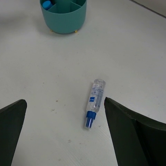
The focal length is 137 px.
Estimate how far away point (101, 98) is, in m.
0.351
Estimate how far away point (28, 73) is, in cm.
42.2
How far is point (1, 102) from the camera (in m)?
0.386
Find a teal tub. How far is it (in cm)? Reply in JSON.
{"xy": [63, 15], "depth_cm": 39.7}
